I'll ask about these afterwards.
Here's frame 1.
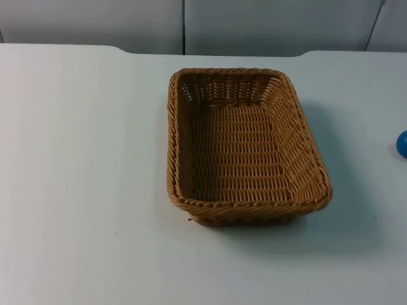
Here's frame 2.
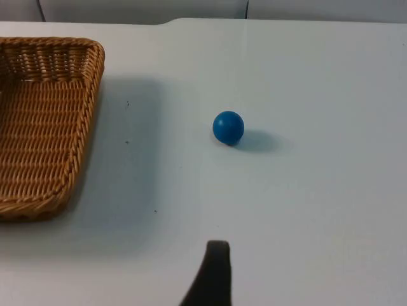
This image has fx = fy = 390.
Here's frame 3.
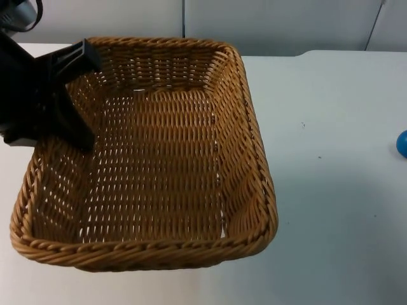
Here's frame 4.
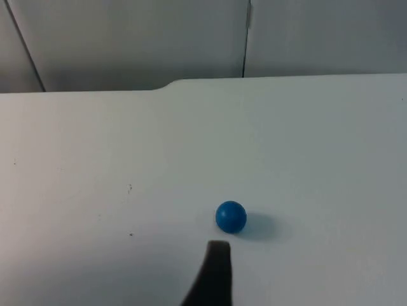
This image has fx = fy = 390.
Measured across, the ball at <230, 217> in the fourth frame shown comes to 0.041 metres.
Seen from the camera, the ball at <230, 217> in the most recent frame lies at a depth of 0.505 metres.
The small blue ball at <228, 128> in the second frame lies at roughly 0.503 metres from the camera.
